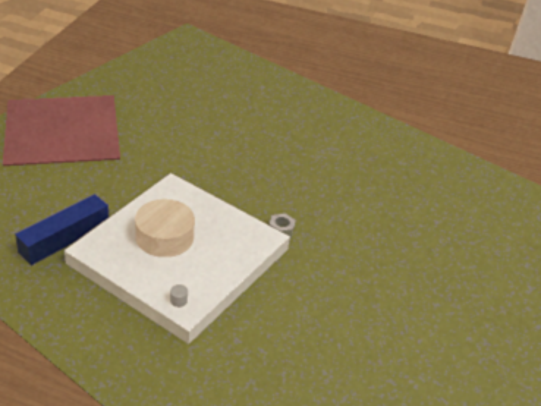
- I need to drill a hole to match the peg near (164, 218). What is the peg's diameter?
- Roughly 5 cm.
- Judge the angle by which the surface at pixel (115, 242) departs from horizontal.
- Roughly 0 degrees.
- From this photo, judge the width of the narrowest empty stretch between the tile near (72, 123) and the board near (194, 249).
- Roughly 6 cm.
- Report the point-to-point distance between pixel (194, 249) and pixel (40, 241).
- Roughly 12 cm.
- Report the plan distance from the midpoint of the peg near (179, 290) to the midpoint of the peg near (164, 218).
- Roughly 7 cm.
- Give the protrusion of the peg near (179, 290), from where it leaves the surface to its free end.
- Roughly 1 cm.
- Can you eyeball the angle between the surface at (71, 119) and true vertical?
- Roughly 90 degrees.
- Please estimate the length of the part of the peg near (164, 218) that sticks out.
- Roughly 2 cm.
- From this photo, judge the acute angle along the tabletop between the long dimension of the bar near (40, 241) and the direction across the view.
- Roughly 46 degrees.
